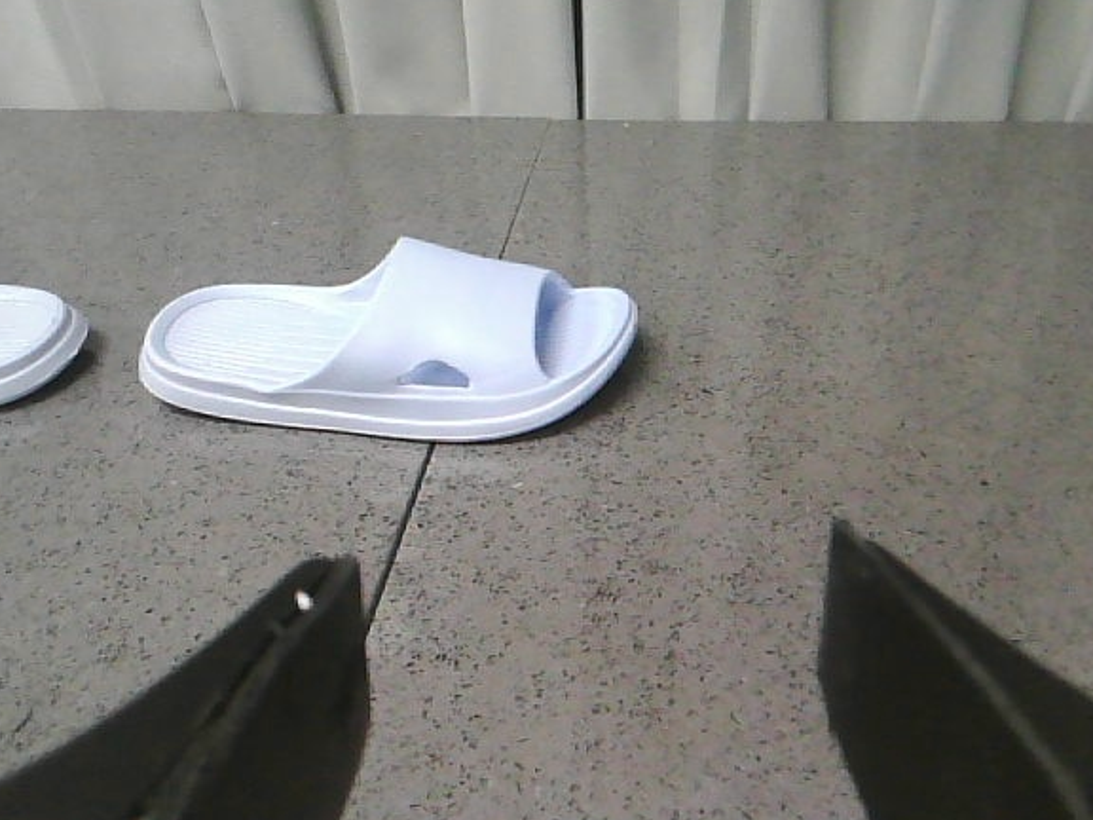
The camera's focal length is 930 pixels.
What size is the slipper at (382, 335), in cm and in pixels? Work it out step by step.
Physical size: about 22.9 cm
Edge pixels: (161, 312), (621, 360)
Size in pixels = sqrt((621 - 161)^2 + (360 - 312)^2) = 462 px
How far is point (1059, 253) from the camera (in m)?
0.548
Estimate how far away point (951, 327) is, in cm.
48.8
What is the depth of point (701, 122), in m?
0.739
